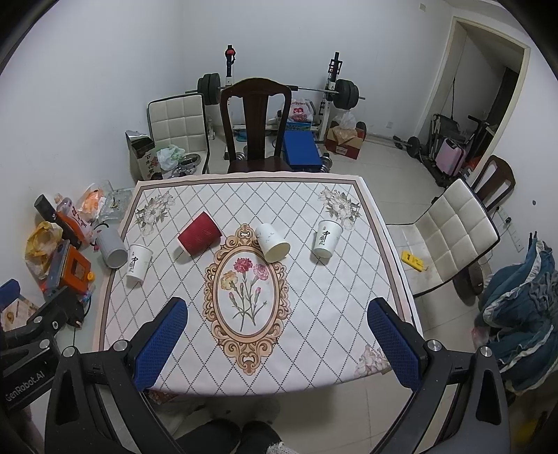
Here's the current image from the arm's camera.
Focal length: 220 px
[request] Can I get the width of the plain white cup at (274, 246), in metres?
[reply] 0.061
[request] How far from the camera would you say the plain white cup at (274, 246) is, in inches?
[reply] 20.7
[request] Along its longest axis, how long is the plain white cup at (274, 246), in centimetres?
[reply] 10.3
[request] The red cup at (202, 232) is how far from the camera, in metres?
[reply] 0.535
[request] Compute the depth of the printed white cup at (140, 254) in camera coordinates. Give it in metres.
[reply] 0.490
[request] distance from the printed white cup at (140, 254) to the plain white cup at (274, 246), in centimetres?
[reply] 36.2
